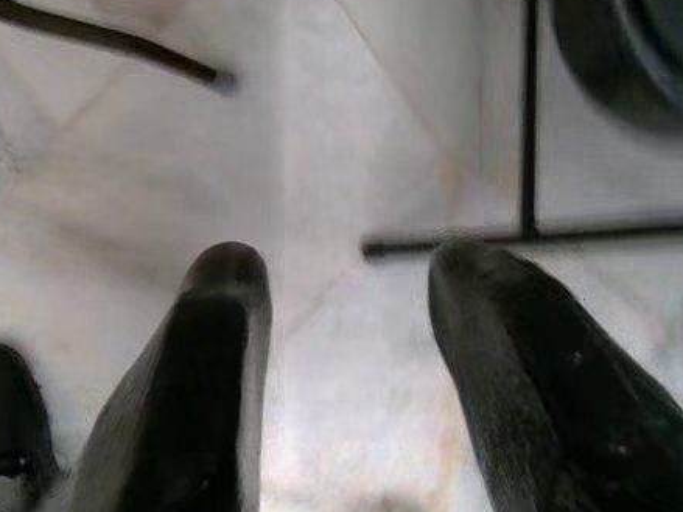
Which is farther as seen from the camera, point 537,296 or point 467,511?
point 467,511

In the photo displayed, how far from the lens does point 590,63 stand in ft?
0.960

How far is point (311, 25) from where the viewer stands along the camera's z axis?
68.6 cm

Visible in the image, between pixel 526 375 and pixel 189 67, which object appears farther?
pixel 189 67

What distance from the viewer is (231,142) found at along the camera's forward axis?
2.167ft

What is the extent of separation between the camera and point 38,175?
627 mm

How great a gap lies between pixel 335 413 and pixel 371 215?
21.0 centimetres

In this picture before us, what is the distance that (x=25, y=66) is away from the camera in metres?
0.633

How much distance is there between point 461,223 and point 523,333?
63.2cm

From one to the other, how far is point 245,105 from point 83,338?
0.973 feet

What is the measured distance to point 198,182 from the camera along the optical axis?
65.2 cm

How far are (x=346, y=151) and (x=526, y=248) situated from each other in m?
0.238

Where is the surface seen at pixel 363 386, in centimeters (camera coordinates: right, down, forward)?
(2.1, 13.5, 66.6)

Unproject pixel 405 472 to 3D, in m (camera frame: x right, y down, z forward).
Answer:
(0.064, 0.221, 0.668)

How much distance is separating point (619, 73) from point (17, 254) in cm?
57.1

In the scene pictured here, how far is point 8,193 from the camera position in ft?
2.040

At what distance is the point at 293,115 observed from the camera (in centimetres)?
67.3

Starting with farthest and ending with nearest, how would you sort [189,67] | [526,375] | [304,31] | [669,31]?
[304,31] > [189,67] > [669,31] > [526,375]

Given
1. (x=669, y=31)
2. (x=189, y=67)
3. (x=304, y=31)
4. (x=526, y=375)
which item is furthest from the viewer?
(x=304, y=31)

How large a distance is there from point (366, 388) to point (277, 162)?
0.255 metres

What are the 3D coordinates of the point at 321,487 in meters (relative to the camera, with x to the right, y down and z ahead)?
(-0.022, 0.235, 0.654)

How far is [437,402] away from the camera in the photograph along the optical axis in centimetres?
67.8

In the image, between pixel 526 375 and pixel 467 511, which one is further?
pixel 467 511
